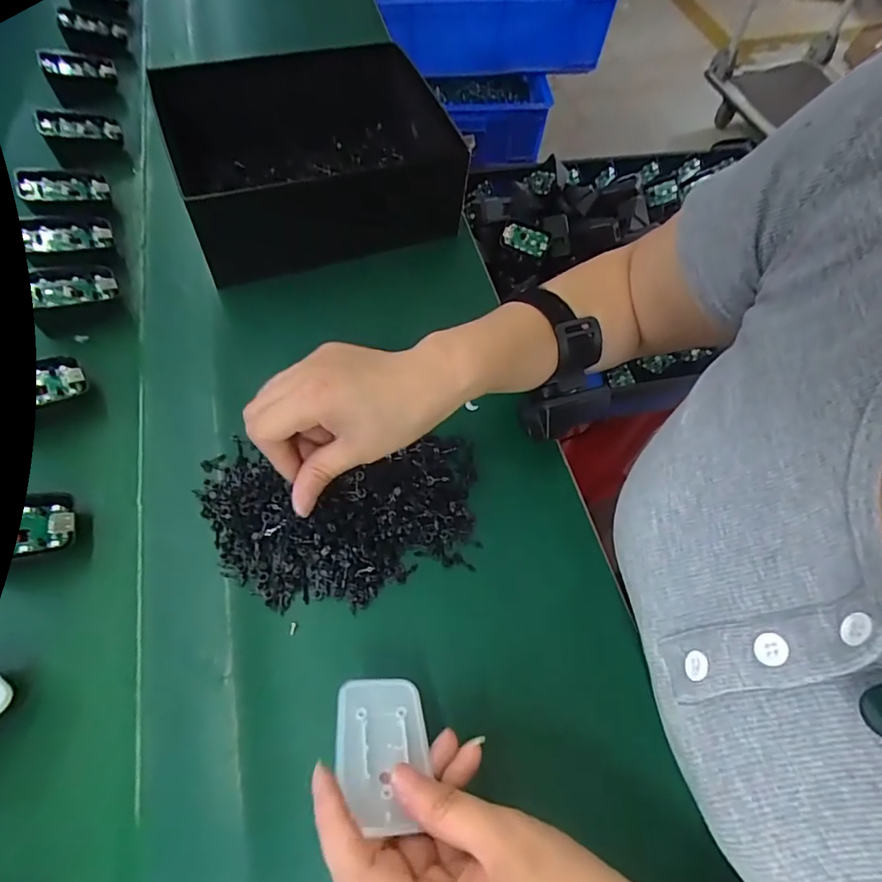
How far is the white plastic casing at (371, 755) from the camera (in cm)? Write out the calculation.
Opposite edges: (382, 679), (382, 838)
Physical size: about 7.8 cm
Size in the image = 838 - 679 = 159 px
Focal length: about 520 px
Depth = focal length * physical size / size in the image = 520 * 7.8 / 159 = 25.5 cm
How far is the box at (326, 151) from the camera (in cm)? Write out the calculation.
Opposite edges: (180, 190), (454, 126)
Physical size: about 25.7 cm
Size in the image = sqrt((454 - 180)^2 + (190 - 126)^2) = 281 px
Depth = focal length * physical size / size in the image = 520 * 25.7 / 281 = 47.6 cm
